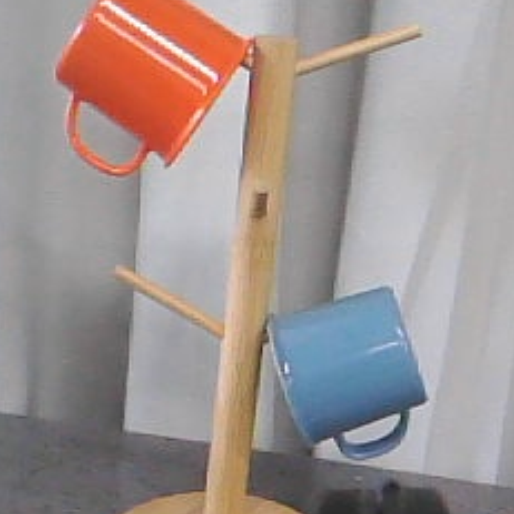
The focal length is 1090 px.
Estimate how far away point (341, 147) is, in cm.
71.1
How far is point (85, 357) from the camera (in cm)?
75.9
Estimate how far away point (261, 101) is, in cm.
52.2
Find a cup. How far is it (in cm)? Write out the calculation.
Position in the image: (147, 56)
Opposite edges: (71, 36), (199, 121)
Apparent span = √((199 - 71)² + (121 - 36)²) = 154 px
True span ≈ 6.9 cm
Distance from the camera = focal length · true span / apparent span = 1090 · 6.9 / 154 = 48.8 cm
